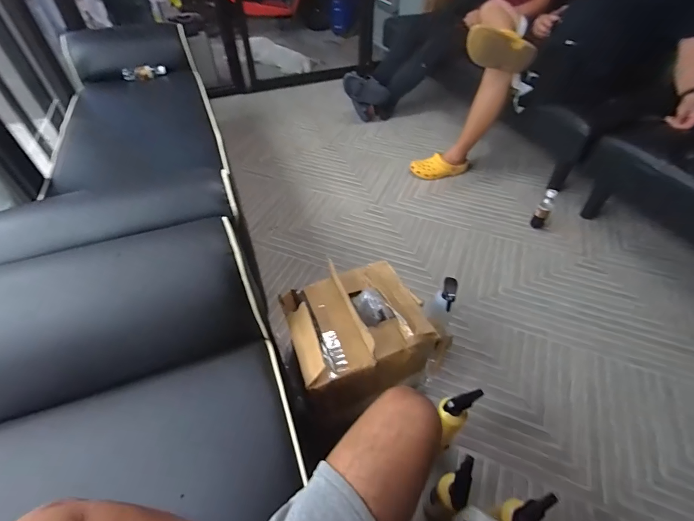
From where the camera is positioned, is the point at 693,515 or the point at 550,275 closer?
the point at 693,515

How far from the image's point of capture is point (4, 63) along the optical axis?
5.728ft

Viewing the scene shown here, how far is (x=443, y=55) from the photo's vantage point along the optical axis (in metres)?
2.09

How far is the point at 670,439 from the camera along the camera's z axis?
834mm

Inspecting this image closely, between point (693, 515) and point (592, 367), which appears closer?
point (693, 515)

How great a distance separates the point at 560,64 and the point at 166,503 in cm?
230.4

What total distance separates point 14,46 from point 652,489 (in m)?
2.95

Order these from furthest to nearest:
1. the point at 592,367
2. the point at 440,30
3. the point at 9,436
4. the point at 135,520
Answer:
the point at 440,30 > the point at 592,367 > the point at 9,436 > the point at 135,520

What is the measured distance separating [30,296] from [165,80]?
60.86 inches

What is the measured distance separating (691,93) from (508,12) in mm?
870

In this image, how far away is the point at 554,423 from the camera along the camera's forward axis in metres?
0.91

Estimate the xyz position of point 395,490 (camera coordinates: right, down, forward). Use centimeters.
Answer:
(5.7, 27.4, 39.9)

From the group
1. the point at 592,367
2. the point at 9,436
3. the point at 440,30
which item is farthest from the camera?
the point at 440,30

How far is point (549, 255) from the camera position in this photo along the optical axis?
140.4 centimetres

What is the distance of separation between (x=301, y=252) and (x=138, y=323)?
77.6 centimetres

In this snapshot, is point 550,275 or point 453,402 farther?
point 550,275

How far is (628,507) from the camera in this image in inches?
32.09

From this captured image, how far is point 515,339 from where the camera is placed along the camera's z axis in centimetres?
107.2

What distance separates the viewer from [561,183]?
5.607ft

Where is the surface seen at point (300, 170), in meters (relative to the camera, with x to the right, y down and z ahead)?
(-0.252, -0.486, 1.834)

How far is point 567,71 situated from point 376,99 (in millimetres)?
1001

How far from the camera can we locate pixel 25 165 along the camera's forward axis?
1.02 m

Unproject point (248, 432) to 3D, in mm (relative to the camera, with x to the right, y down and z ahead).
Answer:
(-172, 302, 587)
